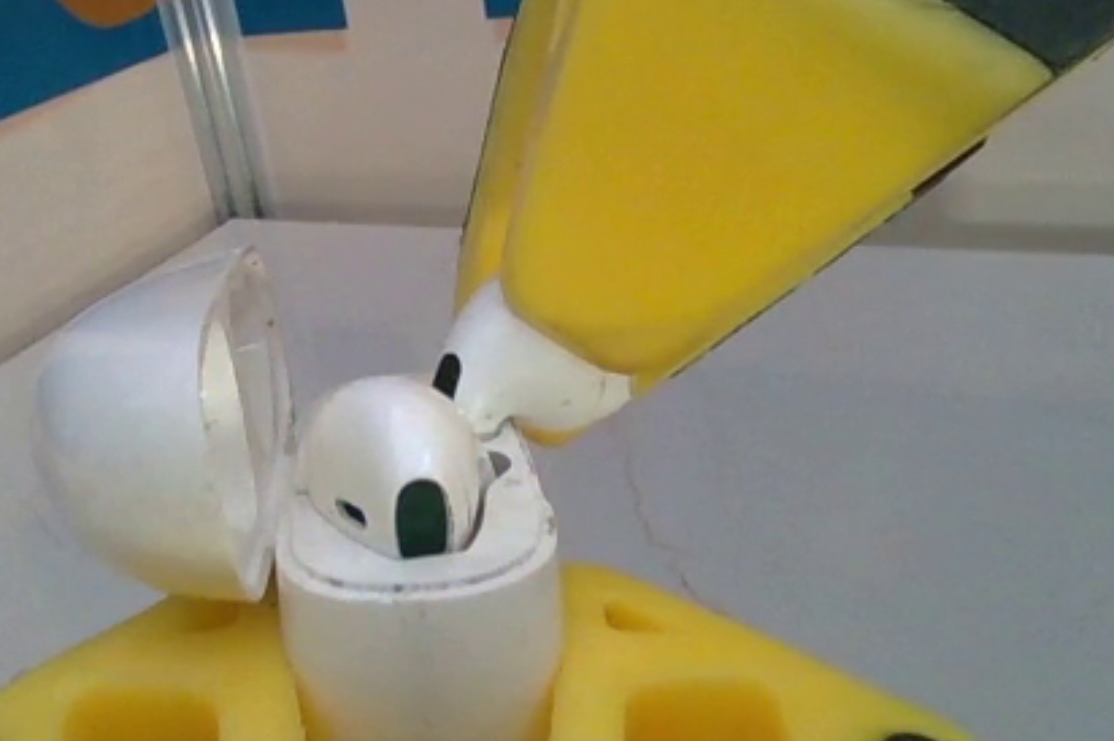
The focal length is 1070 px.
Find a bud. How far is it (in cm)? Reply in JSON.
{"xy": [396, 474], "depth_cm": 7.1}
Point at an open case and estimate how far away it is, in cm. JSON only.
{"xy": [417, 696], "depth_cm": 6.7}
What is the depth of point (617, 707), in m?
0.067
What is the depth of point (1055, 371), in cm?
44.1
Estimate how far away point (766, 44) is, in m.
0.077
